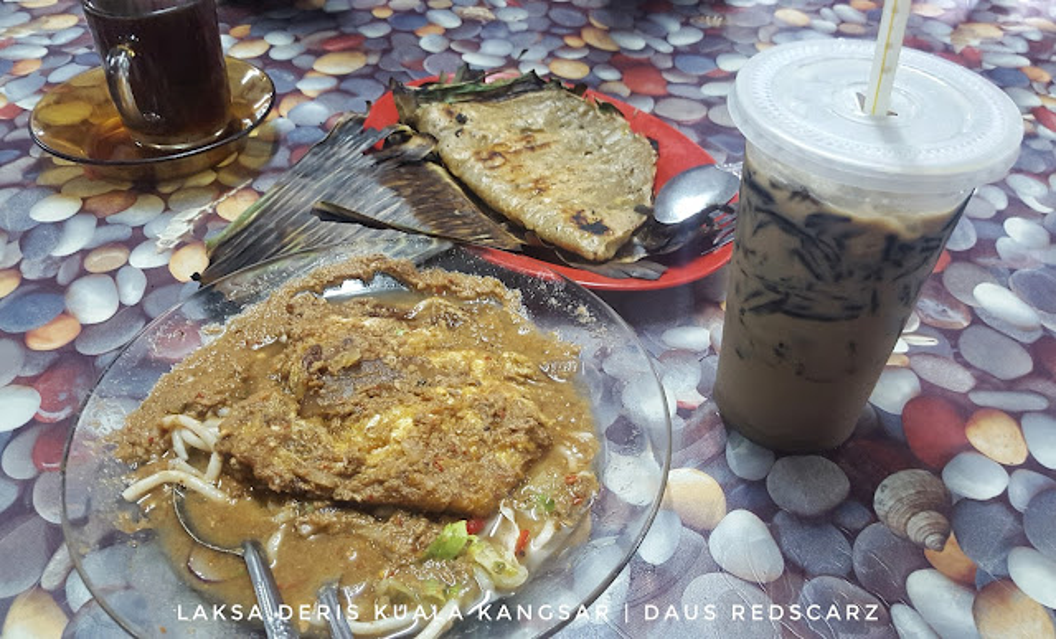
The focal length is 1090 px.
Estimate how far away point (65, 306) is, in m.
0.53
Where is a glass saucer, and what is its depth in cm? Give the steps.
Position in the image: (111, 142)
Edge pixels: (32, 134), (266, 114)
Size in pixels = sqrt((266 - 32)^2 + (134 - 114)^2) = 235 px
True size ≈ 13.6 cm
Distance = focal length * true size / size in pixels = 1090 * 13.6 / 235 = 63.1 cm
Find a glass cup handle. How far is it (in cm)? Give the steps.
Position in the image: (122, 83)
Edge pixels: (114, 47), (134, 124)
Size in pixels = sqrt((134 - 114)^2 + (124 - 47)^2) = 80 px
True size ≈ 4.3 cm
Distance = focal length * true size / size in pixels = 1090 * 4.3 / 80 = 58.6 cm
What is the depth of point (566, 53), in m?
0.79
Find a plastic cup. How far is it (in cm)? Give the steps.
Position in the image: (840, 225)
Edge pixels: (761, 443), (906, 50)
Size in pixels = sqrt((906 - 761)^2 + (443 - 50)^2) = 419 px
True size ≈ 15.2 cm
Distance = focal length * true size / size in pixels = 1090 * 15.2 / 419 = 39.5 cm
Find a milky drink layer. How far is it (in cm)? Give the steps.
Position in the image: (817, 302)
Edge pixels: (764, 444), (857, 194)
Size in pixels = sqrt((857 - 764)^2 + (444 - 194)^2) = 267 px
True size ≈ 10.2 cm
Distance = focal length * true size / size in pixels = 1090 * 10.2 / 267 = 41.6 cm
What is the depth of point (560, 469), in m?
0.43
